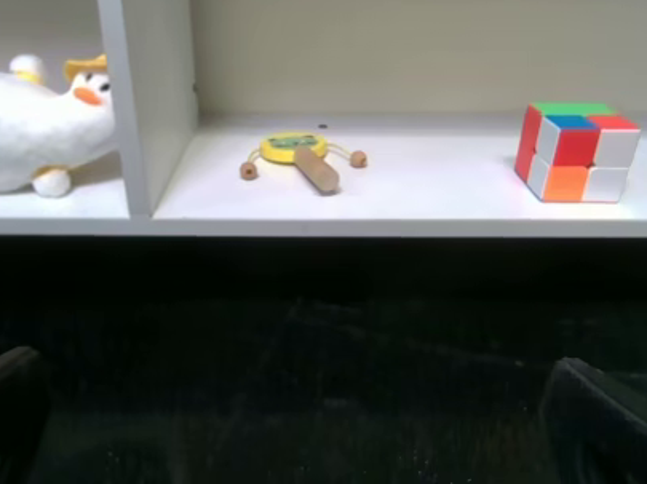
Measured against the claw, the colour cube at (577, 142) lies right.
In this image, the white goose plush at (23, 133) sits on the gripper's left.
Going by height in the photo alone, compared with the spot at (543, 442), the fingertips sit higher.
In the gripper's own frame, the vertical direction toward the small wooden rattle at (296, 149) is down.
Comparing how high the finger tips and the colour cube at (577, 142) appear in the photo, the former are lower.
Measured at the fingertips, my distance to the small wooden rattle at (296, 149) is 0.297m.
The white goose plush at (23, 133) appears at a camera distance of 0.318m.
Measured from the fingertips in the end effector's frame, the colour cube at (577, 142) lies 0.167m right, 0.045m down and 0.226m forward.
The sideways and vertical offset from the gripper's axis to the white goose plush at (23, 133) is 0.171m left and 0.040m down.
